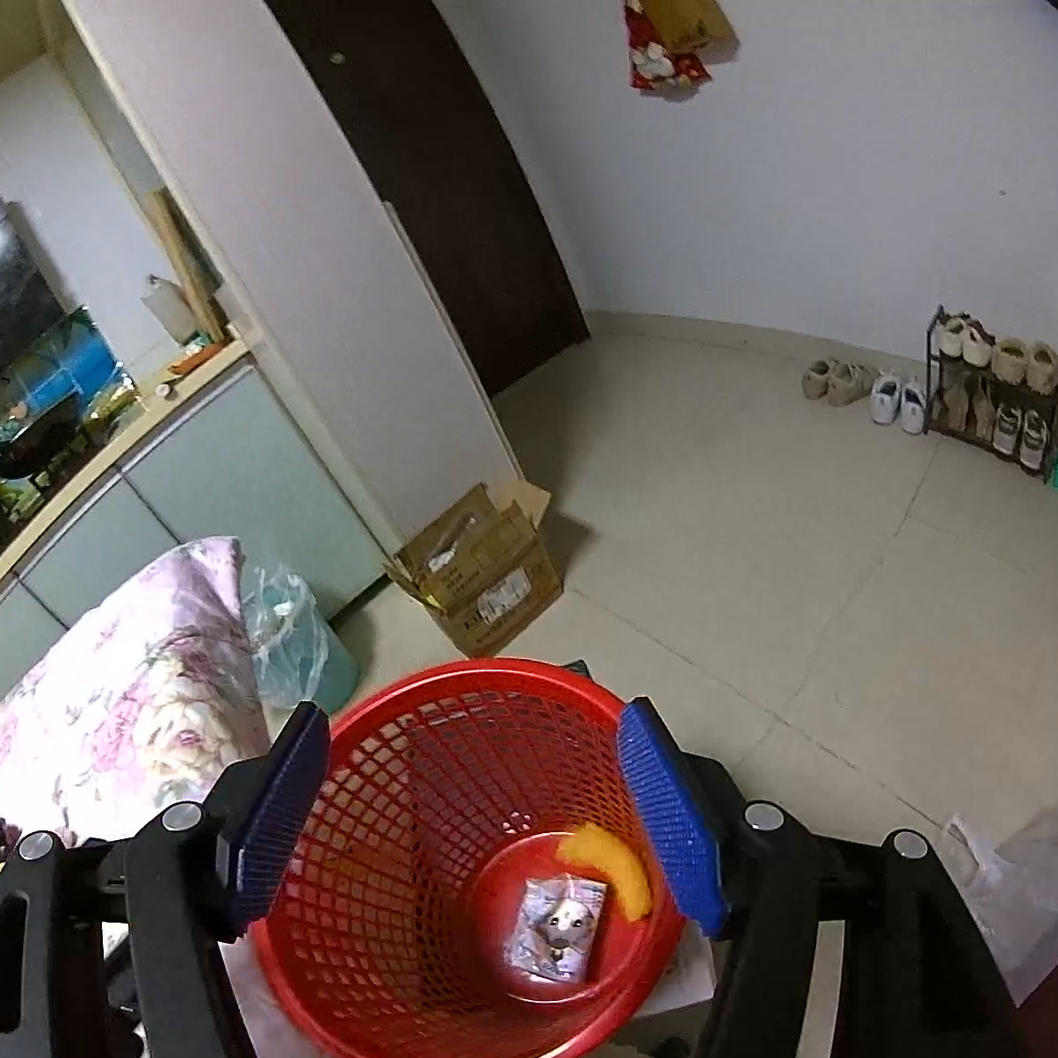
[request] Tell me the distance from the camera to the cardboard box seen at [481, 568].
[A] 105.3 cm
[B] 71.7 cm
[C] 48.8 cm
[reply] [A]
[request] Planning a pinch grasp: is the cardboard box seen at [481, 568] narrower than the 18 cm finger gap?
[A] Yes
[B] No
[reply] [B]
